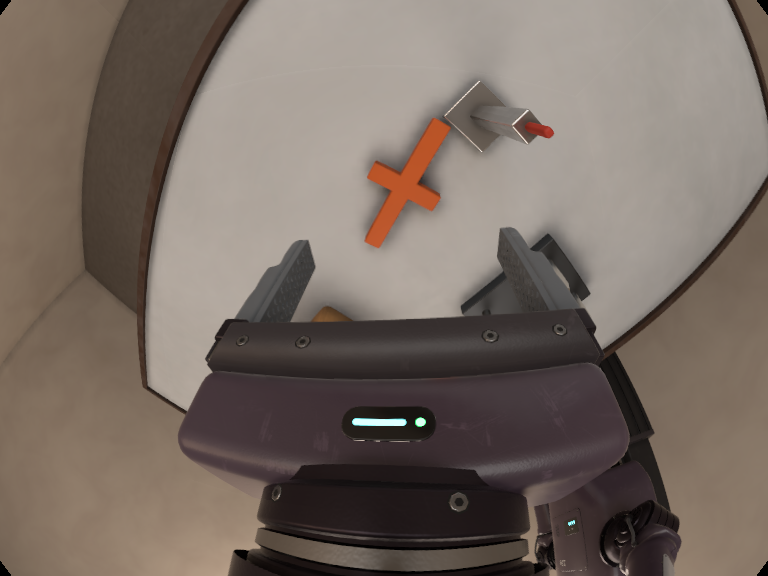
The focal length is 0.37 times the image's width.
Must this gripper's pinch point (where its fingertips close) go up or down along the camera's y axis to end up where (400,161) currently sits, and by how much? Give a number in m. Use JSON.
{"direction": "up", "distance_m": 0.111}

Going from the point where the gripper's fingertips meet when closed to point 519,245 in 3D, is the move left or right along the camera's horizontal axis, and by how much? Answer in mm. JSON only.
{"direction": "right", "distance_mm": 56}

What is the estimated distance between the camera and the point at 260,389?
0.06 m

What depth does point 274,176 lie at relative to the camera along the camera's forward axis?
0.976 feet

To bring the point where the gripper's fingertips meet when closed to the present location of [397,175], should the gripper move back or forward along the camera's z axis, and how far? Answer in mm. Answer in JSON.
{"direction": "forward", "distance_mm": 115}

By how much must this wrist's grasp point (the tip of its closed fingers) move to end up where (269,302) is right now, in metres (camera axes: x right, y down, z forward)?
(-0.061, 0.030, -0.047)

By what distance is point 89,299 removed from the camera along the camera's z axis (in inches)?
54.78

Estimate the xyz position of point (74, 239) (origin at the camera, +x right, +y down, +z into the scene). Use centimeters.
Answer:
(-229.5, -36.0, 117.2)

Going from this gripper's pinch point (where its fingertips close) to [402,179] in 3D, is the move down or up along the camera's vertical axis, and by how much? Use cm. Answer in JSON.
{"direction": "up", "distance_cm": 8.8}

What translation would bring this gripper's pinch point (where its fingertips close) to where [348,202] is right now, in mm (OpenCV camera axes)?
(-52, -74, 153)

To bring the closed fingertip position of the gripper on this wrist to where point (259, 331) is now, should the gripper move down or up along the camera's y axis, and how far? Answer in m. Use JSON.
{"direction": "down", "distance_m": 0.037}

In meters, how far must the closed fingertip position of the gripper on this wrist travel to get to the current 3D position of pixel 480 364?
0.11

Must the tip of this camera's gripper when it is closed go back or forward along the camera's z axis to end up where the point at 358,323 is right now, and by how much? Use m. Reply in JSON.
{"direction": "back", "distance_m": 0.082}

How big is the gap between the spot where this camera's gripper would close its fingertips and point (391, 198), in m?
0.15

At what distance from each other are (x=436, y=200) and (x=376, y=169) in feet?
0.23

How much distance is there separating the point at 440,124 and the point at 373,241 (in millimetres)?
150

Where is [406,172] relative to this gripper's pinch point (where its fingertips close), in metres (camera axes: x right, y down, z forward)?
(0.012, -0.095, 0.112)

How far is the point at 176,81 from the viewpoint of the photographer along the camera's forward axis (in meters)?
0.76

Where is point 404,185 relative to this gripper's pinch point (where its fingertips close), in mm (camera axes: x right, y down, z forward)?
(10, -83, 121)

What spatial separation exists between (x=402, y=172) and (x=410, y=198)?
0.03 m
